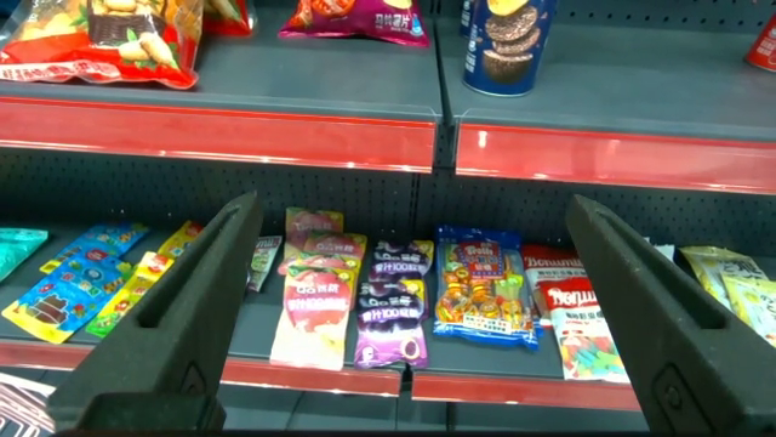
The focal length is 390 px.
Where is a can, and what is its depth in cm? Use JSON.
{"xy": [511, 22], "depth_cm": 30.8}
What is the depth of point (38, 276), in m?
0.709
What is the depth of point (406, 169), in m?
0.314
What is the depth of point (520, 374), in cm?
59.2
